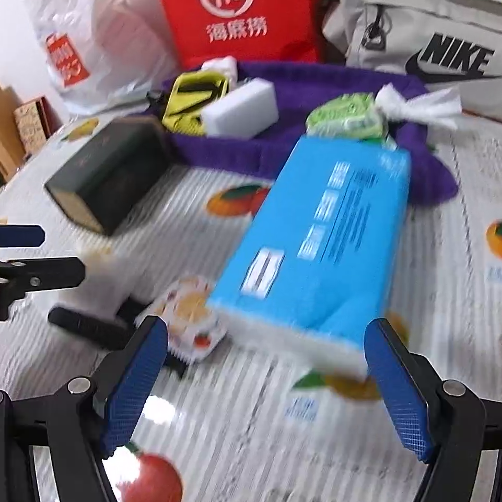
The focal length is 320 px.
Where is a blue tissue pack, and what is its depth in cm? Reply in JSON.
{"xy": [306, 279], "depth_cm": 15.8}
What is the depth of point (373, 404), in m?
0.160
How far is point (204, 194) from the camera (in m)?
0.304
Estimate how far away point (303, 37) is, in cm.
39.3
